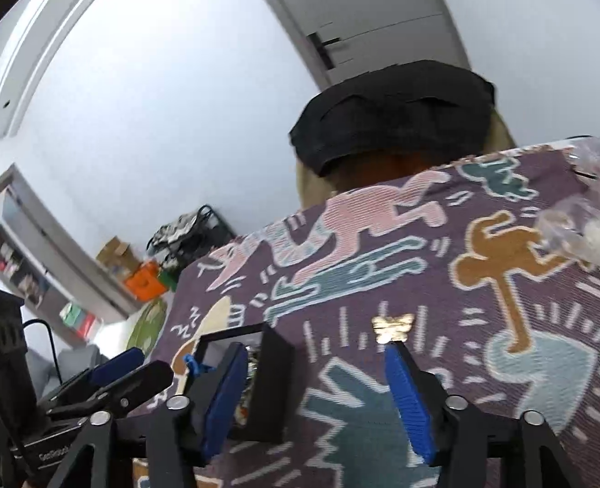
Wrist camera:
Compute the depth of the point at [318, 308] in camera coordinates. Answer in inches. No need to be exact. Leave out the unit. 13
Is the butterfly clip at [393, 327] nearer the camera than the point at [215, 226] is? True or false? True
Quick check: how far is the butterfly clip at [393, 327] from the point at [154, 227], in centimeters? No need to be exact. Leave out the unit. 225
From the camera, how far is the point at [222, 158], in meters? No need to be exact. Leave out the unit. 1.72
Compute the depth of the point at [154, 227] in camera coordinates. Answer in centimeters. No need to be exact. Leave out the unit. 210
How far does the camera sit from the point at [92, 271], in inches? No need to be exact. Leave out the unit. 88
